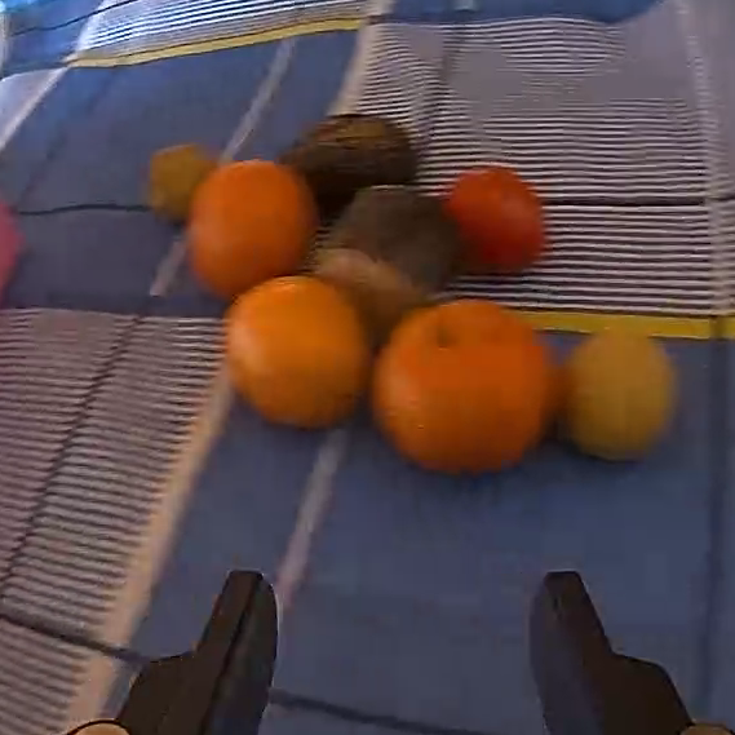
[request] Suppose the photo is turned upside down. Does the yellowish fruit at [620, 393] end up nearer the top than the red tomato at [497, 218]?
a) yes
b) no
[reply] a)
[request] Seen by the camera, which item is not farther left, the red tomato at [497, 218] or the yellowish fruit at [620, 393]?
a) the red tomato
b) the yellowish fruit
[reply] b)
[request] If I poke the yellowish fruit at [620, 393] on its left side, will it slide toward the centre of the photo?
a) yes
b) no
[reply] b)
